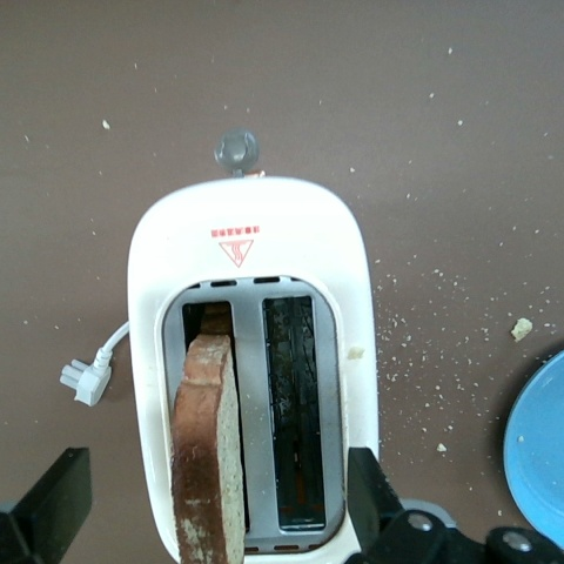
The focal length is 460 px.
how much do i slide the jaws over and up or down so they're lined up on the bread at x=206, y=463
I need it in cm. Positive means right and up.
(-0.5, -0.3)

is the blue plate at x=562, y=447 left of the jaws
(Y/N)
N.

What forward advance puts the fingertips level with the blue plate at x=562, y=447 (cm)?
21.2

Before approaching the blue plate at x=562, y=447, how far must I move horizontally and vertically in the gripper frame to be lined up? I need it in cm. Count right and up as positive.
(27.7, -9.3)

